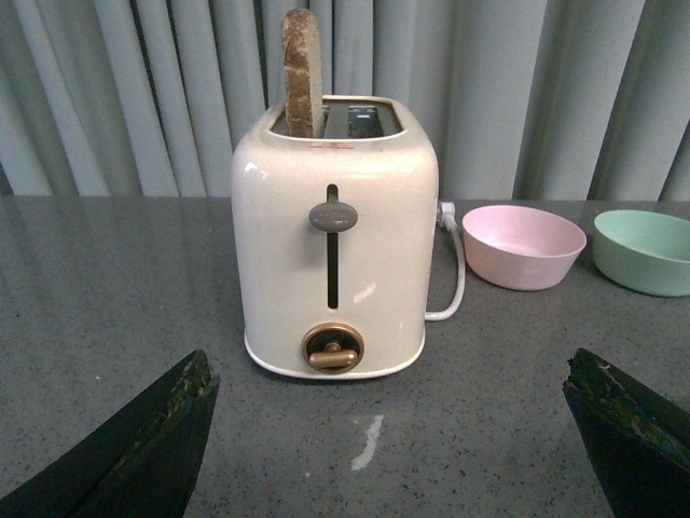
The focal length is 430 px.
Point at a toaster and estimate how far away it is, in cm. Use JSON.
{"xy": [334, 210], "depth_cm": 21.2}
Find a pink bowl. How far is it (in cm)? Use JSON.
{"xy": [525, 240], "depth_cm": 47.5}
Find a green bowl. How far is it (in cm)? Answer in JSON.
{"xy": [650, 234], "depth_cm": 47.1}
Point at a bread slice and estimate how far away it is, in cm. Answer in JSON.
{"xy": [300, 38], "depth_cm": 27.2}
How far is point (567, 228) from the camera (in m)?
0.436
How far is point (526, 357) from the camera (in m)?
0.328
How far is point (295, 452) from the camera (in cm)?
25.3
